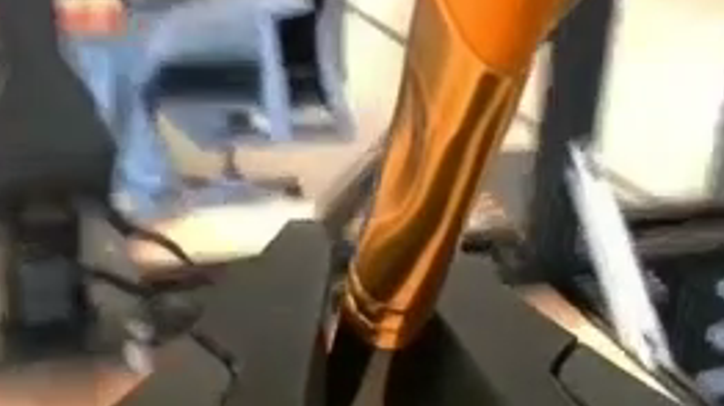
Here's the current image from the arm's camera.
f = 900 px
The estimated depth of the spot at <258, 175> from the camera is 243.2 centimeters.
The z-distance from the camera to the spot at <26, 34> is 49.5 centimeters.
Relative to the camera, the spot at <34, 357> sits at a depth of 54.7 centimeters.
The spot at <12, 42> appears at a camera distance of 49.1 centimeters.
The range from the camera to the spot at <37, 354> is 54.7 centimeters.
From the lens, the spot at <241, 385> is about 6.8 centimeters away.
